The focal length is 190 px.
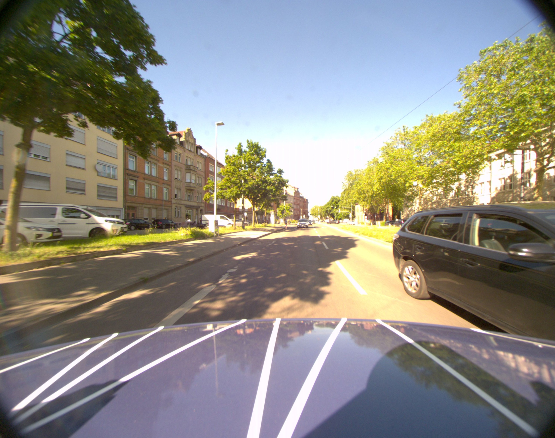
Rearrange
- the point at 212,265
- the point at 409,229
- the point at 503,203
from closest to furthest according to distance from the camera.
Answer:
the point at 409,229 < the point at 212,265 < the point at 503,203

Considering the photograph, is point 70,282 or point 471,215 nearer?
point 70,282

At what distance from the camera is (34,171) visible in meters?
17.3

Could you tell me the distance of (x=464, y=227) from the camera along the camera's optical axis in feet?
9.29

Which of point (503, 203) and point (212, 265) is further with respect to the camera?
point (503, 203)

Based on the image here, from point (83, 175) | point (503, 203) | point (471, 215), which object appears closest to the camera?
point (83, 175)

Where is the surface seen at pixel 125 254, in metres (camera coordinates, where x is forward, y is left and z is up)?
(7.64, 6.01, -1.30)

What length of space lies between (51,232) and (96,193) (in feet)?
61.4

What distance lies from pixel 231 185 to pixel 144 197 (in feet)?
58.7

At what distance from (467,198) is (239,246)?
145 ft

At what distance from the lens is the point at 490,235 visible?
2.43 metres

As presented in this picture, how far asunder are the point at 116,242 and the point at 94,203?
1837 centimetres

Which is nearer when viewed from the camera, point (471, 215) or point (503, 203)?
point (503, 203)

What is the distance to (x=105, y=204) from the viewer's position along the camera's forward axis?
77.3 feet

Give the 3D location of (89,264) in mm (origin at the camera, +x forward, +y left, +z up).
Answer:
(6308, 6114, -1384)

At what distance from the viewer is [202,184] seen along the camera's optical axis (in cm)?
4400

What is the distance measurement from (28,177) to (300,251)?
80.4 ft

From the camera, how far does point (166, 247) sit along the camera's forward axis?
980cm

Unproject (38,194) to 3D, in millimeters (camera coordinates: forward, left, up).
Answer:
(17567, 21669, 2387)

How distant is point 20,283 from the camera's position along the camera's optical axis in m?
4.48

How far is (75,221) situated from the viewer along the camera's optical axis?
9907mm

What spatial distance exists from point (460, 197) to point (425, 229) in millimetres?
45845

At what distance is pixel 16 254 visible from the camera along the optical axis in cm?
564
